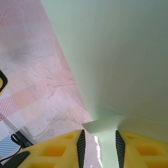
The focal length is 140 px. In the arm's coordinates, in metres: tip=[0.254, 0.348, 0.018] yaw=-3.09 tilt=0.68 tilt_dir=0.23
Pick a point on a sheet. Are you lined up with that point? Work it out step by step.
Sheet: pixel (146, 63)
Where the gripper would land, going straight down: (106, 130)
Gap right in the picture ~ 0.019 m
Gap up in the picture ~ 0.056 m
Picture right, in the arm's axes = (cos(yaw), sin(yaw)) = (cos(-3.09), sin(-3.09)) = (-0.999, -0.052)
Picture up, in the arm's axes = (-sin(yaw), cos(yaw)) = (0.052, -0.999)
Move = gap right * picture right + gap up * picture up = 0.019 * (-0.999, -0.052) + 0.056 * (0.052, -0.999) = (-0.016, -0.057) m
Goal = tip + move = (0.254, 0.348) + (-0.016, -0.057) = (0.238, 0.291) m
Distance to move = sqrt((-0.016)**2 + (-0.057)**2) = 0.059 m
Lined up (within 0.02 m)? 0.059 >= 0.02, so no
